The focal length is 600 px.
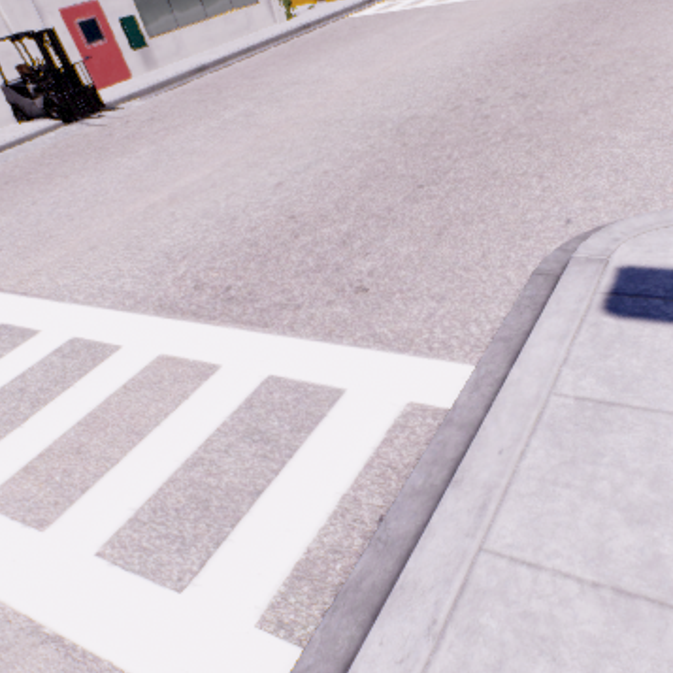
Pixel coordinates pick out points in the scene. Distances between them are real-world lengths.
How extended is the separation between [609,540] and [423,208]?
5339 millimetres

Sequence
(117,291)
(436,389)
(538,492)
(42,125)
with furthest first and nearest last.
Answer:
1. (42,125)
2. (117,291)
3. (436,389)
4. (538,492)

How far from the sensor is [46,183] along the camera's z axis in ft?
43.5

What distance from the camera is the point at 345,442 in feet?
14.8

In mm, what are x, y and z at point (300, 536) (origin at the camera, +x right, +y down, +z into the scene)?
(-192, 1258, 3934)

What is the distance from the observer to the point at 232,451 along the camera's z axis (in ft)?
15.7

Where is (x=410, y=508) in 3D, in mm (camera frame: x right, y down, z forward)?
(479, 1062, 3742)

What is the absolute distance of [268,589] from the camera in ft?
12.1

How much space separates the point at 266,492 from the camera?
4335 millimetres

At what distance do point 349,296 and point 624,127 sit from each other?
5076 mm

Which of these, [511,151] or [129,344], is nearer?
[129,344]

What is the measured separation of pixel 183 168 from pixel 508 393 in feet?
30.7

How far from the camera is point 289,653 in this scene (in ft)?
10.9

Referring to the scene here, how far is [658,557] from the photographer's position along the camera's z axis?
276cm

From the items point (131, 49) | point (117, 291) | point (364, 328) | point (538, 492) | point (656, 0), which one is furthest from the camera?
point (131, 49)

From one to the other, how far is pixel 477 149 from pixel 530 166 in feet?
4.08

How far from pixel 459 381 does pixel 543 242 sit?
2270 millimetres

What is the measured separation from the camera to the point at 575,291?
15.4 ft

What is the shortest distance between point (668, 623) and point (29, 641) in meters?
3.60

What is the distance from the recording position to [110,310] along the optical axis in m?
7.48

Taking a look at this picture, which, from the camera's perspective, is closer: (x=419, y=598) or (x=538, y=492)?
(x=419, y=598)

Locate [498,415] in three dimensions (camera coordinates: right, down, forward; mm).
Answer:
(1076, 517, 3834)

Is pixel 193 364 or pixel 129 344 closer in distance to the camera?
pixel 193 364
